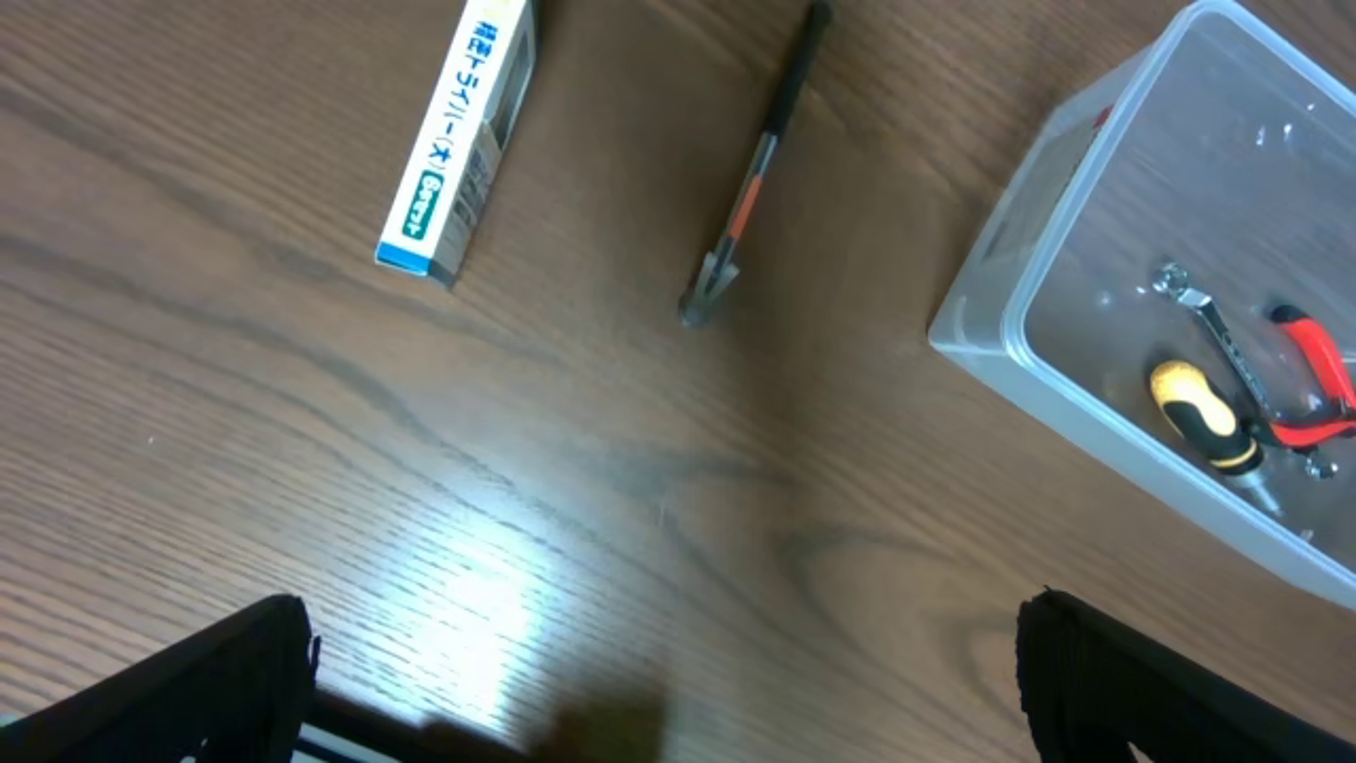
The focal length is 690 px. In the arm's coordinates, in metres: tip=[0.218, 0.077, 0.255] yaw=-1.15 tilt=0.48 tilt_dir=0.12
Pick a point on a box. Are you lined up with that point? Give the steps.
Box: at (492, 54)
Going straight down, the gripper lands at: (602, 447)
Offset right in the picture ≈ -0.049 m
Offset up in the picture ≈ 0.165 m
Picture right, in the arm's axes = (cos(yaw), sin(yaw)) = (cos(-1.15), sin(-1.15)) = (0.408, -0.913)
Picture up, in the arm's axes = (-sin(yaw), cos(yaw)) = (0.913, 0.408)
Move = offset right × picture right + offset up × picture up = -0.049 × (0.408, -0.913) + 0.165 × (0.913, 0.408) = (0.131, 0.112) m
Target = tip + move = (0.218, 0.077) + (0.131, 0.112) = (0.349, 0.189) m
Distance to move = √(0.131² + 0.112²) = 0.172 m
Lined up (within 0.02 m)? 0.172 ≥ 0.02, so no
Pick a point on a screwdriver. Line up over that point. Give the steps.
Screwdriver: at (1189, 399)
Going straight down, the gripper lands at: (602, 447)
Offset right in the picture ≈ 0.325 m
Offset up in the picture ≈ 0.029 m
Picture right, in the arm's axes = (cos(yaw), sin(yaw)) = (cos(-1.15), sin(-1.15)) = (0.408, -0.913)
Picture up, in the arm's axes = (-sin(yaw), cos(yaw)) = (0.913, 0.408)
Move = offset right × picture right + offset up × picture up = 0.325 × (0.408, -0.913) + 0.029 × (0.913, 0.408) = (0.159, -0.285) m
Target = tip + move = (0.218, 0.077) + (0.159, -0.285) = (0.377, -0.208) m
Distance to move = √(0.159² + (-0.285)²) = 0.326 m
Already lined up (within 0.02 m)? 0.326 ≥ 0.02, so no
